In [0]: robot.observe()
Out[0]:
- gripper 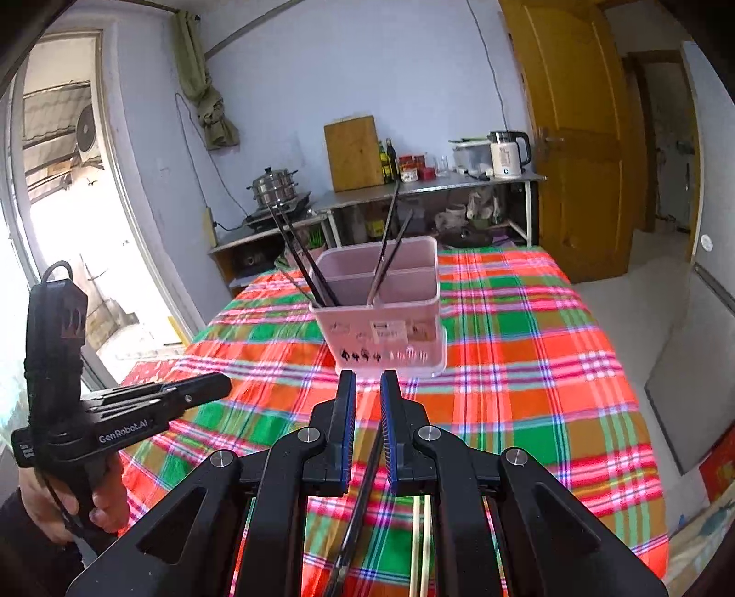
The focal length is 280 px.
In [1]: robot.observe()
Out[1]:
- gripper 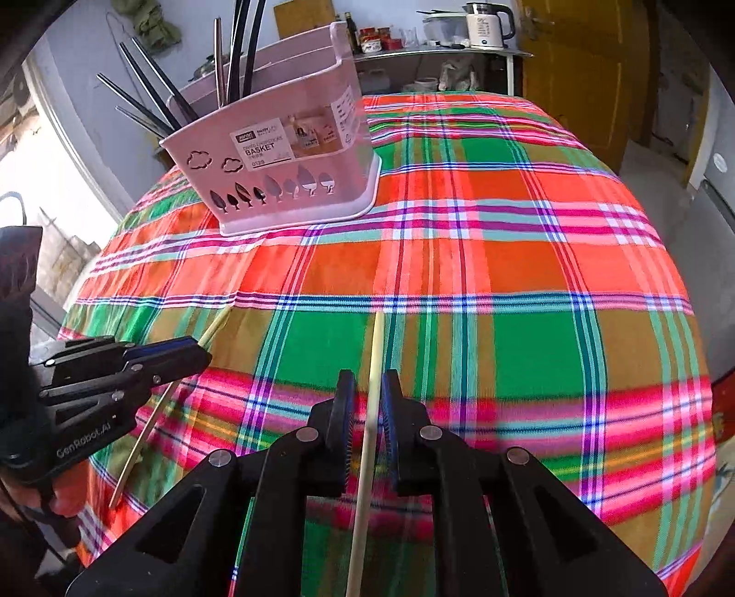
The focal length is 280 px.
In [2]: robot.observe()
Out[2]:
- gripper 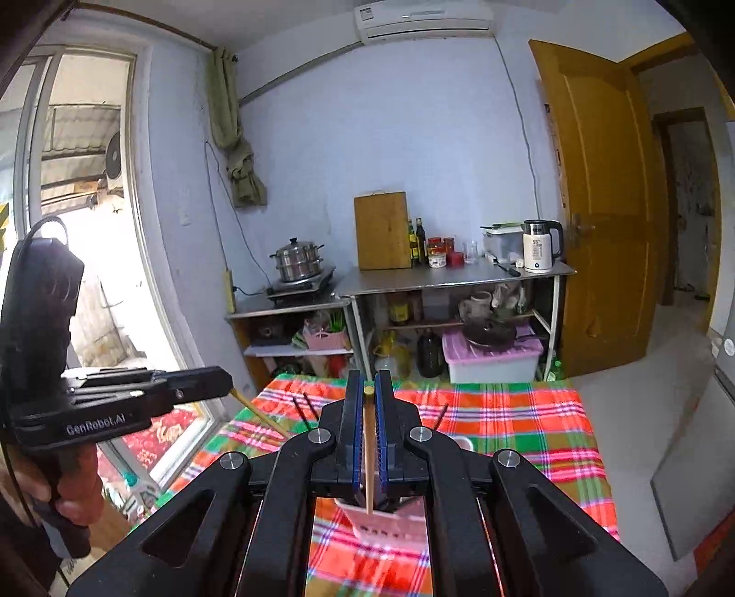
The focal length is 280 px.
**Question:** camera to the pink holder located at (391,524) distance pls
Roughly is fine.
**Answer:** 253 mm

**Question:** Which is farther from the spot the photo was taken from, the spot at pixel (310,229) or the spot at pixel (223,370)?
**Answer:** The spot at pixel (310,229)

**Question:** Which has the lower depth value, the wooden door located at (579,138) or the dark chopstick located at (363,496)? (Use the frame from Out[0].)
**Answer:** The dark chopstick

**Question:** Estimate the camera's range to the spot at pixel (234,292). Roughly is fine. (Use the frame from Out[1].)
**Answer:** 182 mm

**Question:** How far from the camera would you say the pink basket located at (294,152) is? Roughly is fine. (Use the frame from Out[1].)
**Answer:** 159 mm

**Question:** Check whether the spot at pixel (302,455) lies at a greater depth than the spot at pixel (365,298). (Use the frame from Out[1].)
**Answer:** Nope

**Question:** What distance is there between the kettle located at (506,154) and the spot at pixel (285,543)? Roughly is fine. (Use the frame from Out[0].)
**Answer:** 1439 mm

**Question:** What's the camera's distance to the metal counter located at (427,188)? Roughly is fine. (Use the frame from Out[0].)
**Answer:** 1202 mm

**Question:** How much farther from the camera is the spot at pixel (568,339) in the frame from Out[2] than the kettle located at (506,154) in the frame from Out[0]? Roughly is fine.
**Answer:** 245 mm

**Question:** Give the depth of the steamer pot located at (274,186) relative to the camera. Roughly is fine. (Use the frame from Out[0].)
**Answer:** 1382 mm

